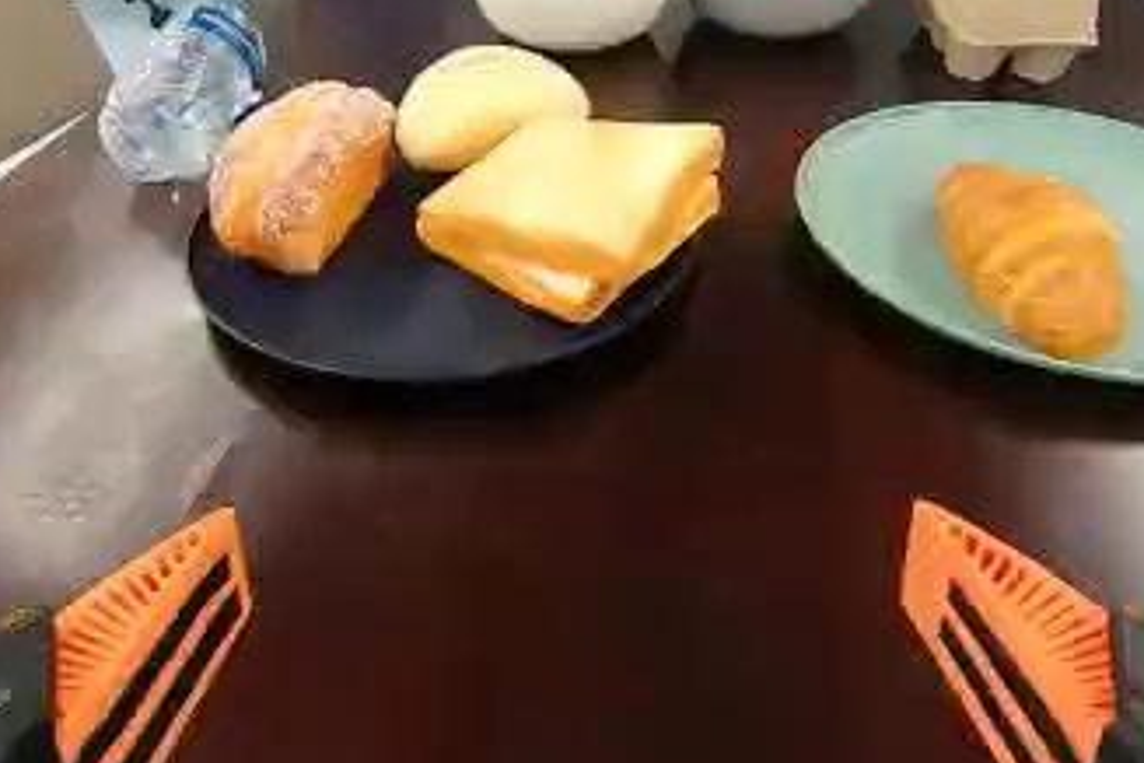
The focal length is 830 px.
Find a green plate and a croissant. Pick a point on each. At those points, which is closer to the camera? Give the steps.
Green plate: pixel (876, 211), depth ≈ 43.7 cm
Croissant: pixel (1033, 260), depth ≈ 36.2 cm
Compare the depths: 36.2 < 43.7
Answer: croissant
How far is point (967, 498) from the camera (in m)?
0.301
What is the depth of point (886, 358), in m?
0.360
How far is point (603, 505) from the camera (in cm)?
29.9
